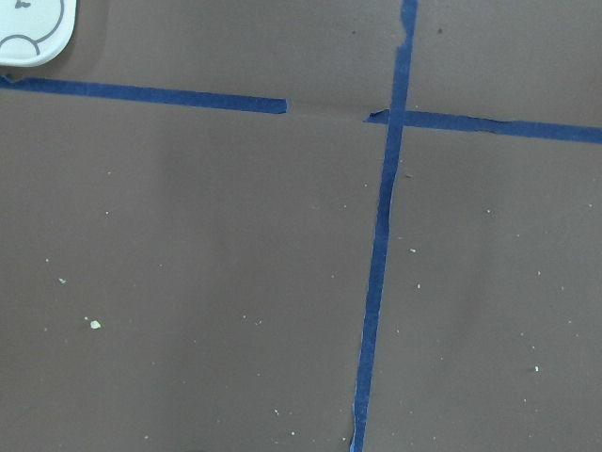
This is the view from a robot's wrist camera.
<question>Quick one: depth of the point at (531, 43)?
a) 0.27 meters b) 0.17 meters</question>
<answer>a</answer>
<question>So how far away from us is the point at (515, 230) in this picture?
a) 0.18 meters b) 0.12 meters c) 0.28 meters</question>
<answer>c</answer>
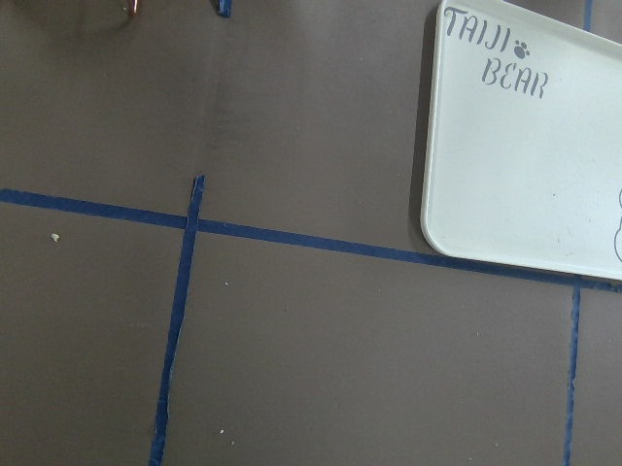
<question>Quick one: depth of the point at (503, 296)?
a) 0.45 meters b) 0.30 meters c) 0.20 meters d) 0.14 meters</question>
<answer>a</answer>
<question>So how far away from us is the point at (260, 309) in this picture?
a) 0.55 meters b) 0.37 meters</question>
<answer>b</answer>
